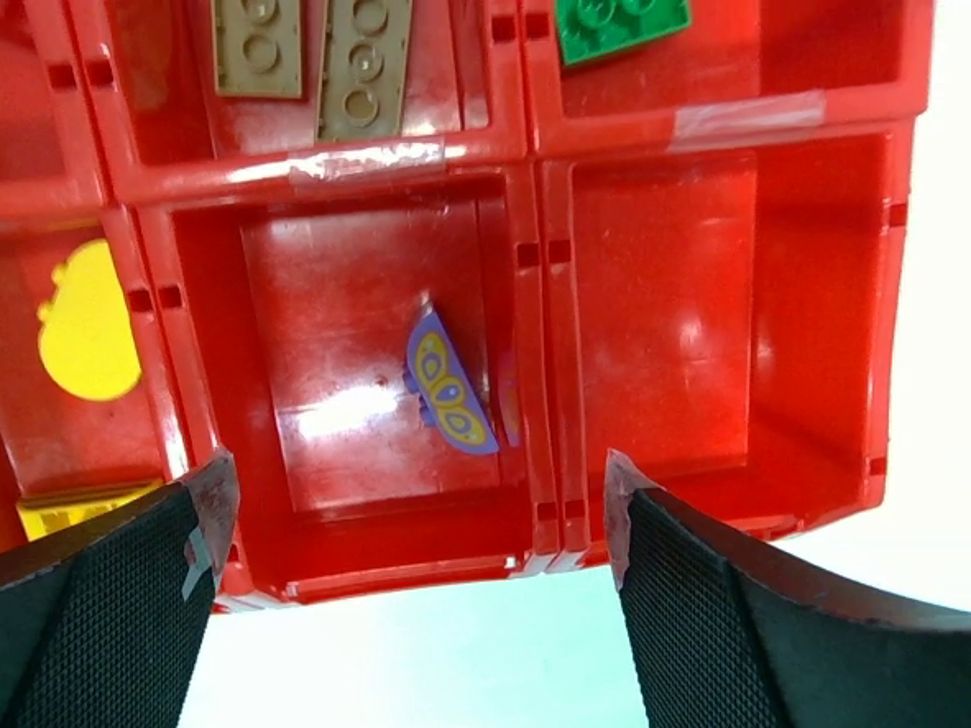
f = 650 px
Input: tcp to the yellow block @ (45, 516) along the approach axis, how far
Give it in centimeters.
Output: 5 centimeters
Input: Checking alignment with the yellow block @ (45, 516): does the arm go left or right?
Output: left
